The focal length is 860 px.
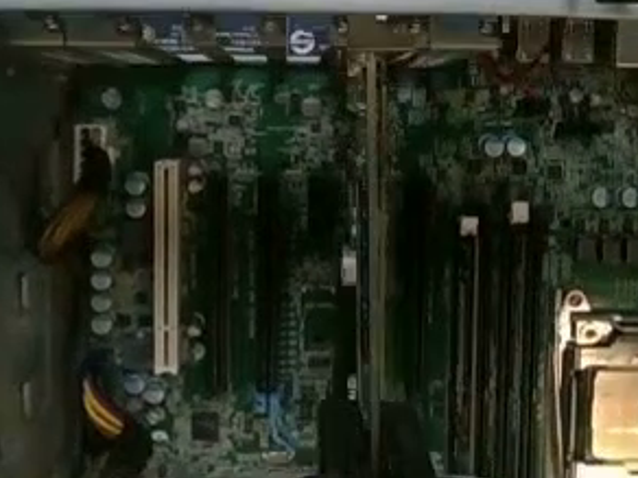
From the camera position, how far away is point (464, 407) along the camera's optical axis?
369mm

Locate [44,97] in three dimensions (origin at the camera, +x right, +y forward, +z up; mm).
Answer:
(-102, 316, 53)

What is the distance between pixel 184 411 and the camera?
1.207 feet

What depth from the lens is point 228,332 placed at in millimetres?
357

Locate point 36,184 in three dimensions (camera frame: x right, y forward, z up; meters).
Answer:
(-0.103, 0.309, 0.020)

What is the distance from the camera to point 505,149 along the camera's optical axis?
1.167 ft

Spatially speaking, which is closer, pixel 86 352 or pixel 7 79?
pixel 7 79

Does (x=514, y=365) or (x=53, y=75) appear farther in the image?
(x=514, y=365)

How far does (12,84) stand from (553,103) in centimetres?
21.3

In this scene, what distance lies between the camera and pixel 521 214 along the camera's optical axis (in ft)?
1.12

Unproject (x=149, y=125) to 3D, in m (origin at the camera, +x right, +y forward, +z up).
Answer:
(-0.069, 0.349, 0.047)

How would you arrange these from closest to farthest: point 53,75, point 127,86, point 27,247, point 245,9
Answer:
point 245,9
point 27,247
point 53,75
point 127,86

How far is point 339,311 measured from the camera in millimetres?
361

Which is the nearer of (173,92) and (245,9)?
(245,9)

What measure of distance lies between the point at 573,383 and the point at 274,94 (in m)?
0.17

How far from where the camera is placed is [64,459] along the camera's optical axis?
13.99 inches

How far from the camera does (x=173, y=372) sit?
1.147ft

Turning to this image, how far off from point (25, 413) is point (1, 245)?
0.07 metres

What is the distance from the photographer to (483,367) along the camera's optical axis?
1.204 ft

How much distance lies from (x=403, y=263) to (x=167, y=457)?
12.9cm

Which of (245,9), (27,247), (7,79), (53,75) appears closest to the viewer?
(245,9)

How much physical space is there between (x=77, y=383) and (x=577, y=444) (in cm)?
21.1

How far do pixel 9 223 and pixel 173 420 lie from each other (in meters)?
0.12
